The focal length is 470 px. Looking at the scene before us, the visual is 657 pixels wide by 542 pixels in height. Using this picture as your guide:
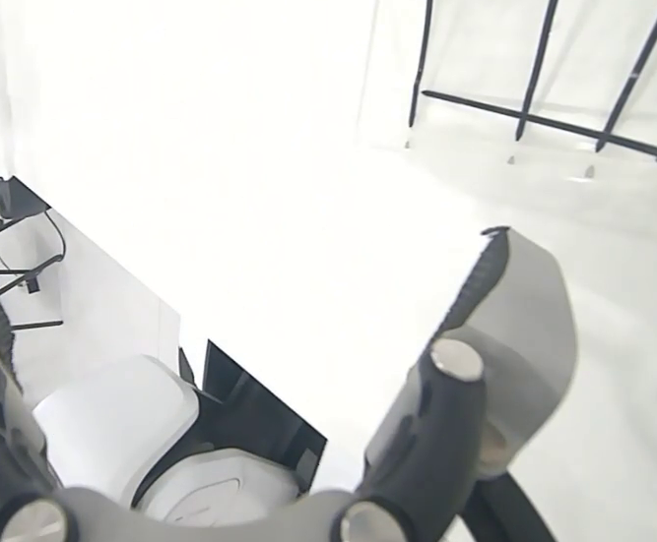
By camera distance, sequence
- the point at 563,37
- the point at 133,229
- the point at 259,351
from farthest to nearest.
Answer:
1. the point at 133,229
2. the point at 259,351
3. the point at 563,37

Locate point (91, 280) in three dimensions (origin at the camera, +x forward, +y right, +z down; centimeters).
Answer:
(208.0, -121.1, 4.6)

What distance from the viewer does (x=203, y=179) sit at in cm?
31.0

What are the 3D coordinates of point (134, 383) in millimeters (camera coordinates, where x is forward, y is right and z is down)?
(568, -260, 150)

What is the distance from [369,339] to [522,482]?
0.09 m

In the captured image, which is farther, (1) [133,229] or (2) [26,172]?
(2) [26,172]

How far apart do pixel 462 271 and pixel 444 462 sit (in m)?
0.16

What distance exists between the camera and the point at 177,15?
0.28 metres

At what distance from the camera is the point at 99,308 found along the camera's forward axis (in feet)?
6.95

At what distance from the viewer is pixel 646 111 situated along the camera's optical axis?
17.4cm

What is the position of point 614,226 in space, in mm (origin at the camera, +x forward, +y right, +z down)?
(189, 98, -18)

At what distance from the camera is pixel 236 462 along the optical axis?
2.182 ft

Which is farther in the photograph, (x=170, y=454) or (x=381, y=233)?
(x=170, y=454)

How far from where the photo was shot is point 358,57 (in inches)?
8.67

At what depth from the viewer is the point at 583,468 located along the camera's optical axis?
0.22 meters

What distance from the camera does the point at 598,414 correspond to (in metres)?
0.21

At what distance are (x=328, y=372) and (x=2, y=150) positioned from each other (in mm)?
594

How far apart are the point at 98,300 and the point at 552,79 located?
230.5 cm

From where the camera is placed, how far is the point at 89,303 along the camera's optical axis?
7.116 ft

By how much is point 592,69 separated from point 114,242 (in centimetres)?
38.6

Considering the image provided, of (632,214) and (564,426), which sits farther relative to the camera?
(564,426)

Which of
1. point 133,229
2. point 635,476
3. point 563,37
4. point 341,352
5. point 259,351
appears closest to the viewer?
point 563,37

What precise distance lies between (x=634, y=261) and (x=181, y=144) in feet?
0.86
